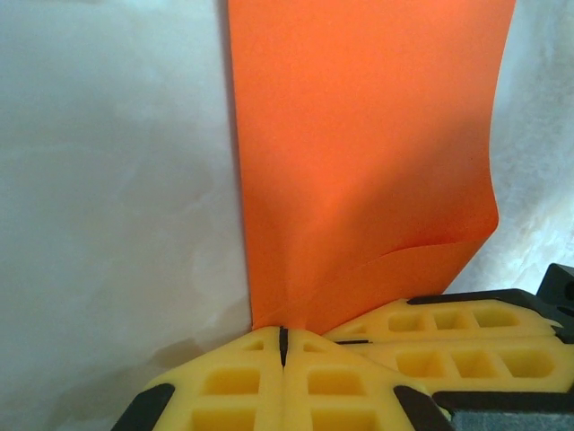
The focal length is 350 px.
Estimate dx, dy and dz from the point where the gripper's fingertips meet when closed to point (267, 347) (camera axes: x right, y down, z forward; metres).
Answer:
(-0.004, -0.005, -0.014)

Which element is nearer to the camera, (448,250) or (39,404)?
(39,404)

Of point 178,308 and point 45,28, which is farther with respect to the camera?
point 178,308

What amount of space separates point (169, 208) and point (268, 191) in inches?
0.85

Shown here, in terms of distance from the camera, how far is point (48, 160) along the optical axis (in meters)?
0.053

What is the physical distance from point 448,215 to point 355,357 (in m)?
0.069

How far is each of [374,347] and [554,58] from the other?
127 mm

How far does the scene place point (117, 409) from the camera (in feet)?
0.245

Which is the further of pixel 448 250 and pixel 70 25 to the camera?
pixel 448 250

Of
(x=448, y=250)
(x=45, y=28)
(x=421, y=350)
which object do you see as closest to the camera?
(x=45, y=28)

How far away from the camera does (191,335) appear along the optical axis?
0.259 ft

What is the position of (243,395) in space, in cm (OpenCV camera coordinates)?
(-0.7, 3.1, 6.1)

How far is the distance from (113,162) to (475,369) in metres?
0.093

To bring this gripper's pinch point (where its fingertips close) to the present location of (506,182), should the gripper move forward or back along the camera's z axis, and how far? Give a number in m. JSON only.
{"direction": "forward", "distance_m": 0.049}

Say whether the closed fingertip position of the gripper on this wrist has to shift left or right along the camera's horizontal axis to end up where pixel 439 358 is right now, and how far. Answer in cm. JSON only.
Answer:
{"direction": "right", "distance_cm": 3.8}

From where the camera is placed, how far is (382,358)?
9.0 centimetres

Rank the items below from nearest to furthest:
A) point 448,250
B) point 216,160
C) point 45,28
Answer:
point 45,28
point 216,160
point 448,250

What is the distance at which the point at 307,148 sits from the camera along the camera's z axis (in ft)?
0.260

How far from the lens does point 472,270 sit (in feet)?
0.500

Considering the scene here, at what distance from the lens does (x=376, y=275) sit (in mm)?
109

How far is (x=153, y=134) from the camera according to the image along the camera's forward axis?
2.38 inches

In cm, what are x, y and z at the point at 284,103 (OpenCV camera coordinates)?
(0.1, -2.4, 7.2)

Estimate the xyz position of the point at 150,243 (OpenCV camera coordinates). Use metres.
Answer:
(-0.025, 0.005, 0.067)

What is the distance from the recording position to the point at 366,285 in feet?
0.355

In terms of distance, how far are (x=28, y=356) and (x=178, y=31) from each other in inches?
2.40

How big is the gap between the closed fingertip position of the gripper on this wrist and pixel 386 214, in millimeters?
47
